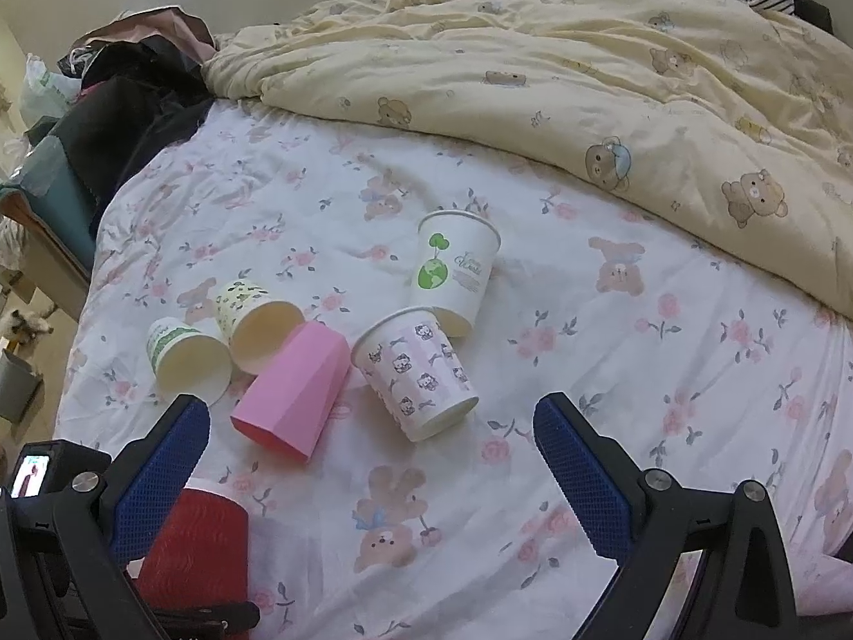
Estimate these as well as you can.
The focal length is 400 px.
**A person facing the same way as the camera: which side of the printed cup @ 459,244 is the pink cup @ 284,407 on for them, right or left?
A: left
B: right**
A

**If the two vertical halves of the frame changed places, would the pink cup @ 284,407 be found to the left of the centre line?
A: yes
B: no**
B

